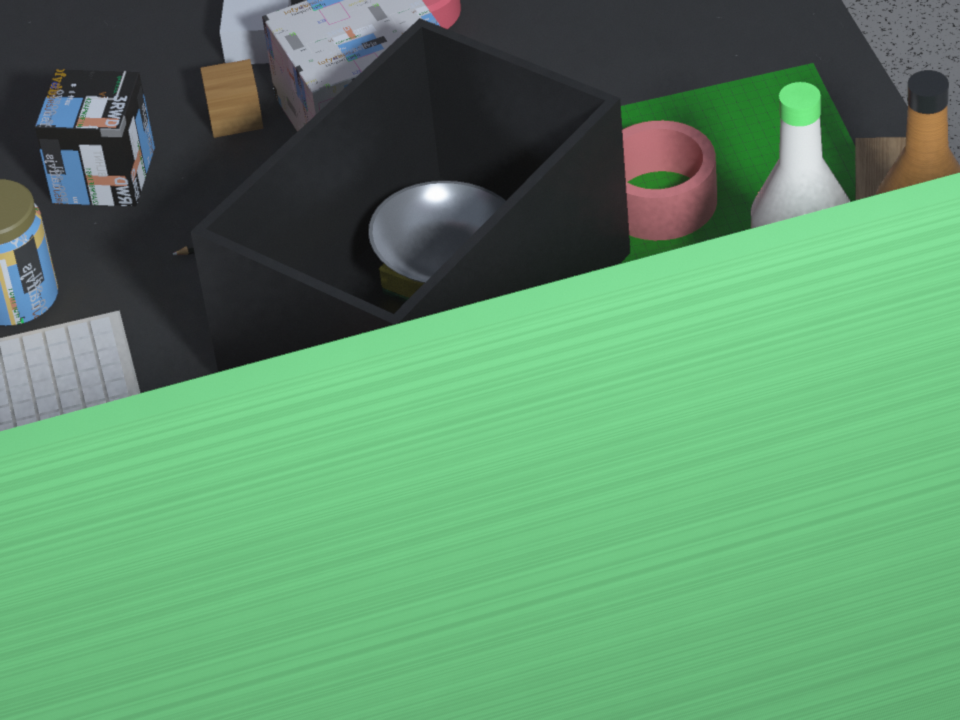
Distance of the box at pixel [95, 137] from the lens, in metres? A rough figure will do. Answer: About 2.8 metres.
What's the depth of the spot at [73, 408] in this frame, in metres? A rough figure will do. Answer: About 2.6 metres.
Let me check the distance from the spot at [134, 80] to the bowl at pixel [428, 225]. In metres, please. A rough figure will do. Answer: About 0.3 metres.
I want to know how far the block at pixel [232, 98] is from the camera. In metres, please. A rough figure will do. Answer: About 2.8 metres.
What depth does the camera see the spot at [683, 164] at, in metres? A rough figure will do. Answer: About 2.8 metres.
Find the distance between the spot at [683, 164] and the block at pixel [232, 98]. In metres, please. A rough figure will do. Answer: About 0.4 metres.
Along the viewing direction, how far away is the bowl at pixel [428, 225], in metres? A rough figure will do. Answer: About 2.7 metres.
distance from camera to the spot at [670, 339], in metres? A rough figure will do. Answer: About 2.0 metres.
